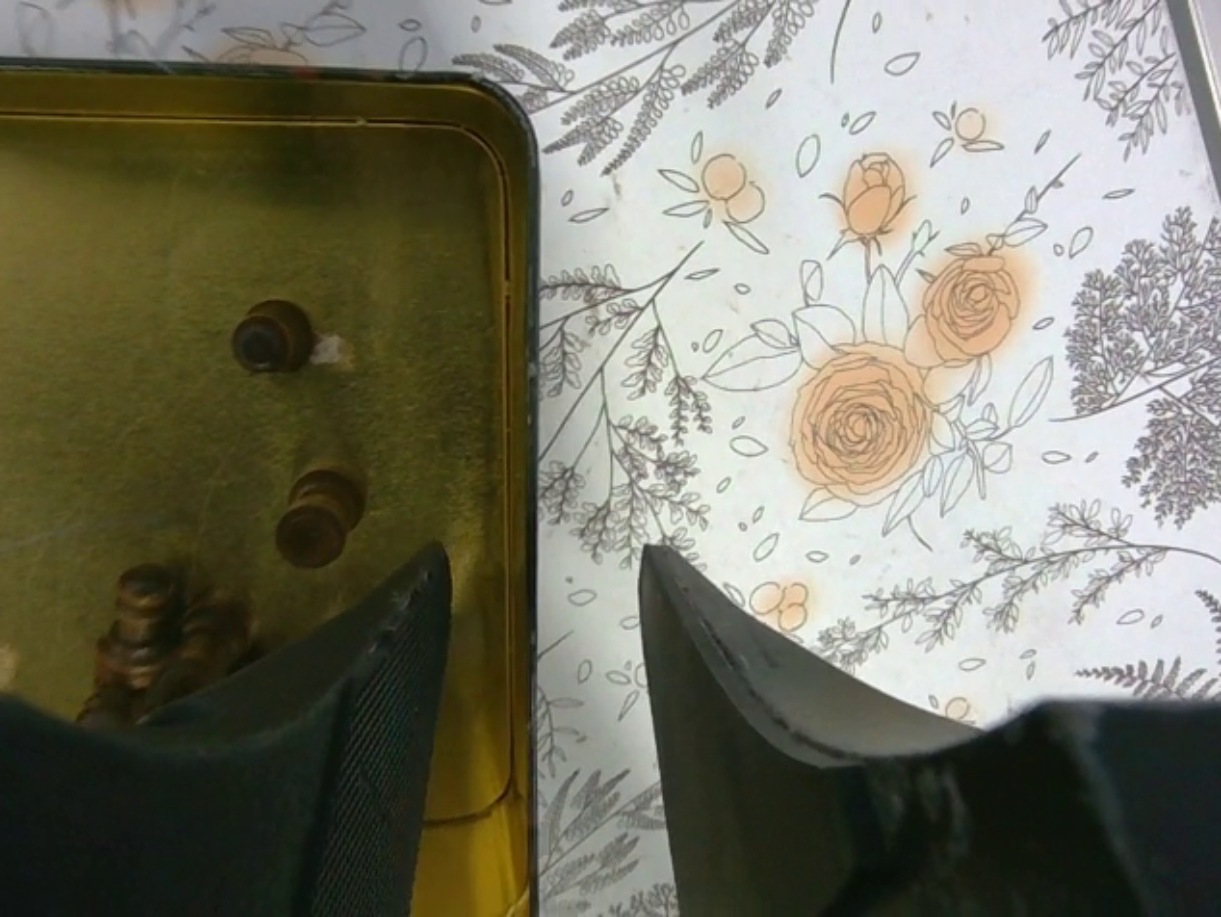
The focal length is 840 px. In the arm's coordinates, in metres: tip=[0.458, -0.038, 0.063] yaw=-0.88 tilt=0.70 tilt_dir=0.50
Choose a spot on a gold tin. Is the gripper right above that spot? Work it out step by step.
Gold tin: pixel (16, 282)
Where the gripper would land: (515, 500)
Error right in the picture ≈ -0.104 m
Error up in the picture ≈ 0.051 m
Picture right, in the arm's axes = (cos(yaw), sin(yaw)) = (cos(-0.88), sin(-0.88)) = (0.637, -0.771)
Picture up, in the arm's axes = (-sin(yaw), cos(yaw)) = (0.771, 0.637)
Move = error right × picture right + error up × picture up = -0.104 × (0.637, -0.771) + 0.051 × (0.771, 0.637) = (-0.027, 0.113) m
New position = tip + move = (0.458, -0.038) + (-0.027, 0.113) = (0.431, 0.075) m
Distance to move = √((-0.027)² + 0.113²) = 0.116 m
Lined up (within 0.02 m)? 0.116 ≥ 0.02, so no
